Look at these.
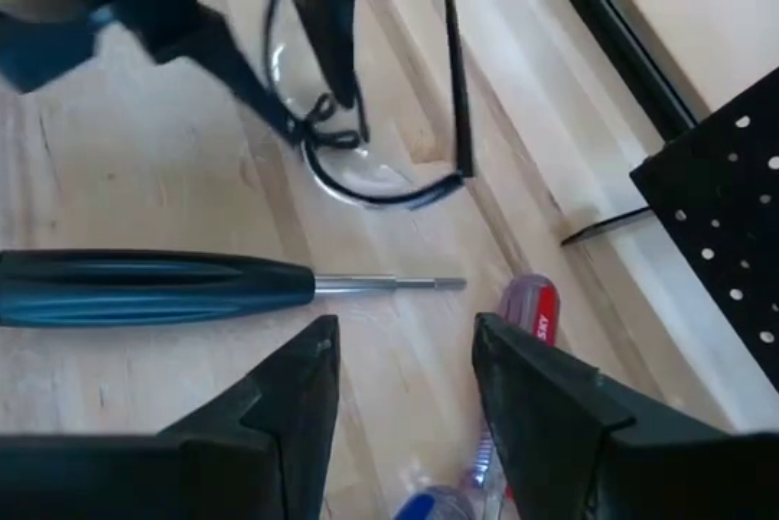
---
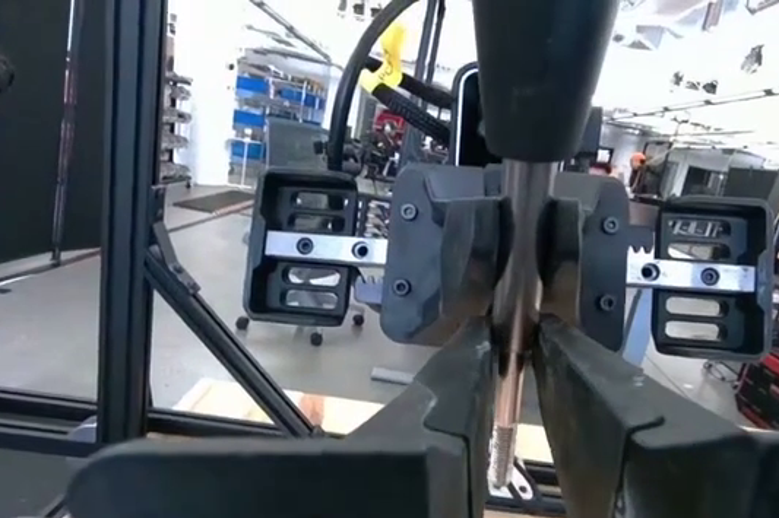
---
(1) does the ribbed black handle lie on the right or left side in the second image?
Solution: right
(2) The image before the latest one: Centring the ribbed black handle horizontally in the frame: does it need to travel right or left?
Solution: right
